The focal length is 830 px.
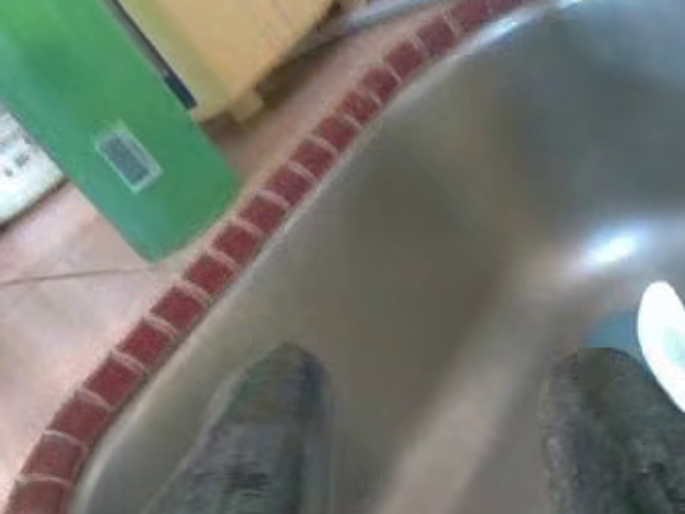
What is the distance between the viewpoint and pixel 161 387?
0.308m

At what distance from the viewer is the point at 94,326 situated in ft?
1.179

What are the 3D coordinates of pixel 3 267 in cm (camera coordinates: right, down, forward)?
(-23.0, 0.8, 57.1)

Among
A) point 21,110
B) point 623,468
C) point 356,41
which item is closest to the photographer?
point 623,468

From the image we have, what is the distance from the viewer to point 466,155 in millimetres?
403

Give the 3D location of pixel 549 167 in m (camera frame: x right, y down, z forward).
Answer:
(0.103, -0.044, 0.407)

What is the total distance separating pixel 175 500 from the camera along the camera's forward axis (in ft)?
0.224

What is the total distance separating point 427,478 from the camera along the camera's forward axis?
0.372m

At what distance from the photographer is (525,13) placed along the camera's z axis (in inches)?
14.97

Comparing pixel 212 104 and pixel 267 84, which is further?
pixel 267 84

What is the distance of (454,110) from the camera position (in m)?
0.398

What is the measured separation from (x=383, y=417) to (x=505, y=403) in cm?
6.7

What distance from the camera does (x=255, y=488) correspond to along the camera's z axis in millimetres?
66

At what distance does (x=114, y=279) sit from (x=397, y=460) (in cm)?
15.8

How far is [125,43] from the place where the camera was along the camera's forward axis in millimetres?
349

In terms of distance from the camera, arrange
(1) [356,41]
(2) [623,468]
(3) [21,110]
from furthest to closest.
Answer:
(1) [356,41] > (3) [21,110] > (2) [623,468]

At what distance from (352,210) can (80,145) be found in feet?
0.388

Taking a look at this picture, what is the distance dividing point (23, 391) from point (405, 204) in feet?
0.620

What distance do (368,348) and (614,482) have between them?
305 millimetres

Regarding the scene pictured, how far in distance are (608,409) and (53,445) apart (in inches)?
9.83

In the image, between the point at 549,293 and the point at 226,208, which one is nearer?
the point at 226,208

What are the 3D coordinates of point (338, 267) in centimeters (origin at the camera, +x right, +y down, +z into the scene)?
(-0.2, 0.5, 36.8)

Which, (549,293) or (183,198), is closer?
(183,198)
